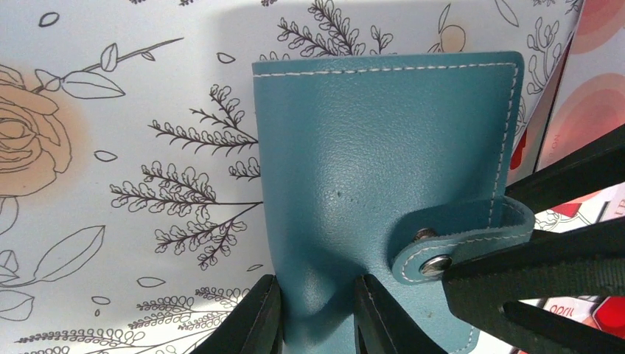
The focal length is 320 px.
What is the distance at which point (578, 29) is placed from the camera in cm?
11.1

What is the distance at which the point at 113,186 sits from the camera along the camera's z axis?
0.079 meters

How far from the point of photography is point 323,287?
0.086 meters

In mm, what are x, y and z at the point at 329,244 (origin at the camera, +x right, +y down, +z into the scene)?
(4, 18, 83)

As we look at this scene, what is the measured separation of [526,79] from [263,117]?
3.78 inches

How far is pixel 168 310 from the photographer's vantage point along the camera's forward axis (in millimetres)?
93

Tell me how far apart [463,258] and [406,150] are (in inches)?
1.51

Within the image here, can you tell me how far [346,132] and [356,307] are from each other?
4.8 cm

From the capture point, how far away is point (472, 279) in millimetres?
83

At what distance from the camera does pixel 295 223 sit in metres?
0.079

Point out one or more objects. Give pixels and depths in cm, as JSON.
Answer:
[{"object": "credit cards", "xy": [598, 119], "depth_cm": 12.7}, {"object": "card holder", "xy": [384, 169], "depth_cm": 8.0}]

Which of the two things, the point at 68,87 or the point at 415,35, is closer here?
the point at 68,87

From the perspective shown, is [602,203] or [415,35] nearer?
[415,35]

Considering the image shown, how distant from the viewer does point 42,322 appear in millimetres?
83

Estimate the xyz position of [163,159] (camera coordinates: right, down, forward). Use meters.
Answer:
(-0.038, -0.004, 0.081)

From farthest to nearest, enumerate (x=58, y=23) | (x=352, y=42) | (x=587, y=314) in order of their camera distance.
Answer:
(x=587, y=314) → (x=352, y=42) → (x=58, y=23)

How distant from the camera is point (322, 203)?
7.8cm

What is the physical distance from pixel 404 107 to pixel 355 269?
0.148 feet
